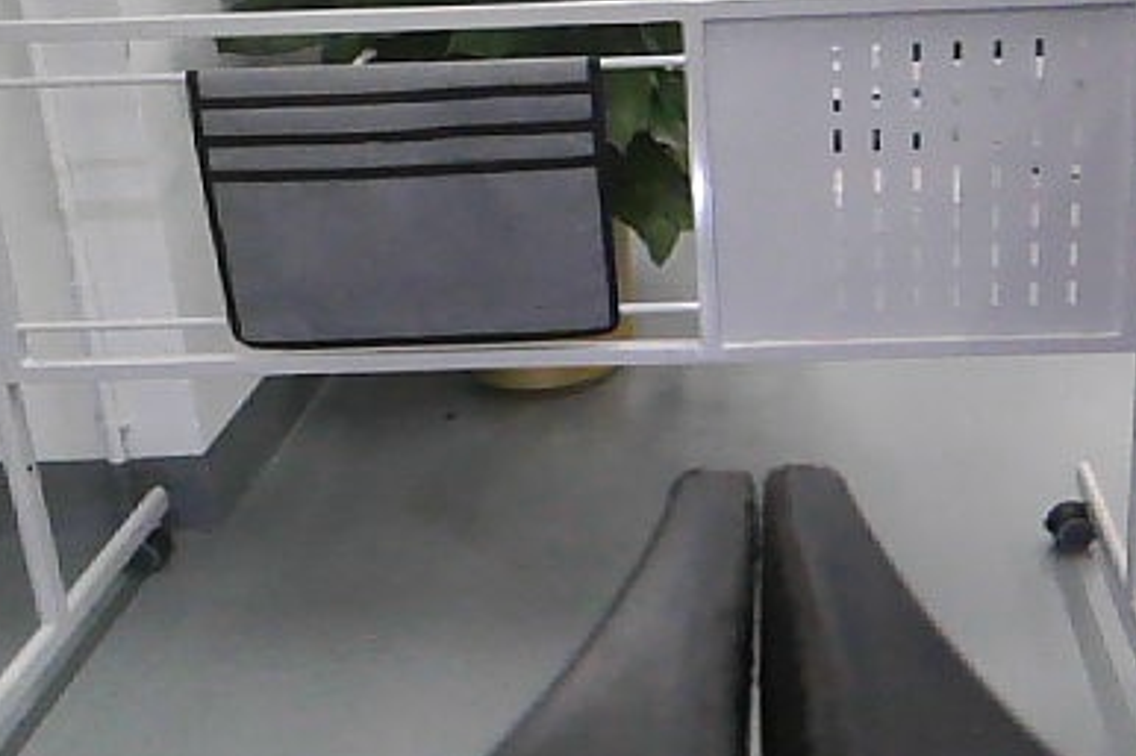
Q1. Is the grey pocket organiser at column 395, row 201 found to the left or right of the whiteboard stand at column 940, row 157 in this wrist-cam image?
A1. Left.

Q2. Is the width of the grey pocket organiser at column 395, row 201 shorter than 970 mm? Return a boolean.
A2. True

